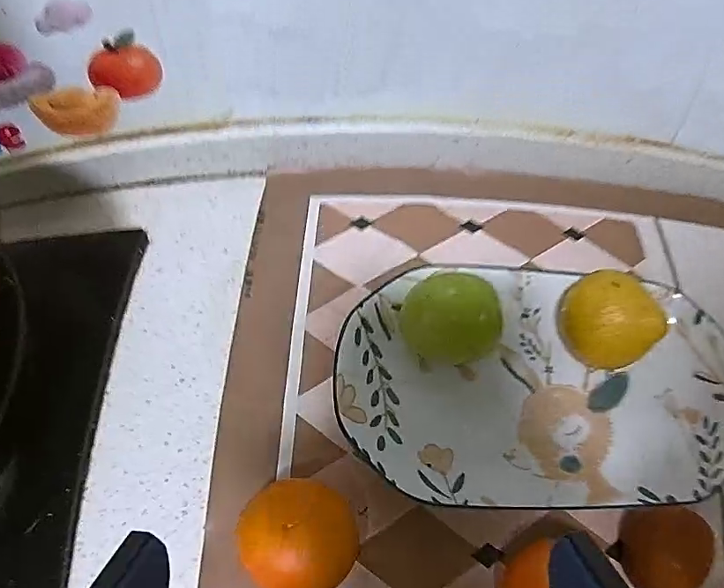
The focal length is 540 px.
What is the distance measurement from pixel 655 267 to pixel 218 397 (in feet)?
1.117

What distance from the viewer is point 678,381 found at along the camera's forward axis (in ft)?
1.054

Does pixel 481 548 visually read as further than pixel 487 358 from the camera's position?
No

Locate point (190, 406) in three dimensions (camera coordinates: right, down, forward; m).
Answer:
(-0.111, 0.071, 0.332)

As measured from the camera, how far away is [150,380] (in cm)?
34.4

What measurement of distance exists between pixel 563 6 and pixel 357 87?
0.536 ft

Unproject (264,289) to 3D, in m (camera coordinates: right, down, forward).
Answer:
(-0.069, -0.004, 0.380)

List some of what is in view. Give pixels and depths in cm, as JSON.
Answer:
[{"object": "yellow lemon", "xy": [615, 319], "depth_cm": 28.8}, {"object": "green apple", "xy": [451, 317], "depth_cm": 30.2}, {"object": "oval patterned plate", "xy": [661, 467], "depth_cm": 28.6}]

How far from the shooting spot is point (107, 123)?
0.413 metres

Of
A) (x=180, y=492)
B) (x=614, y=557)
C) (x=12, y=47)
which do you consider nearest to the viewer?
(x=614, y=557)

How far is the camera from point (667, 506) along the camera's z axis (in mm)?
255

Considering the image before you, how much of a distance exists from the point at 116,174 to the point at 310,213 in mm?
185

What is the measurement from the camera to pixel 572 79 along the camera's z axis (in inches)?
14.49

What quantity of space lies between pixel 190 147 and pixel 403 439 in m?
0.292

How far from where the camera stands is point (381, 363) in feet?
1.087

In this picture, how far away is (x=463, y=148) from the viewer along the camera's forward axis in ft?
1.384

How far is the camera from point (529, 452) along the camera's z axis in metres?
0.299

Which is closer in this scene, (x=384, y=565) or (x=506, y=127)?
(x=384, y=565)
